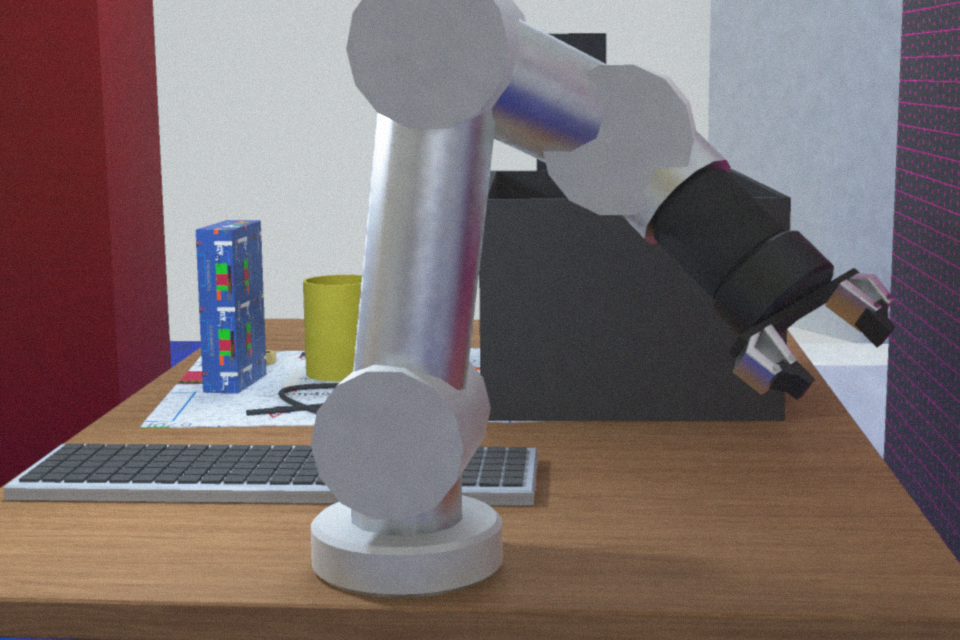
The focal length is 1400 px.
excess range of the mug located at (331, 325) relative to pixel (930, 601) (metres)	0.65
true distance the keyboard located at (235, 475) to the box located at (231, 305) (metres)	0.38
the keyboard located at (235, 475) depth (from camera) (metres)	1.15
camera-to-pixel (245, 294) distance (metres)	1.53
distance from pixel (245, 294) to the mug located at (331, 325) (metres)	0.10
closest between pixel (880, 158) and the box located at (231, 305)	box located at (231, 305)
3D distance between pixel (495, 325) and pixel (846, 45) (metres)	4.98
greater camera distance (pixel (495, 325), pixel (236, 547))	pixel (495, 325)
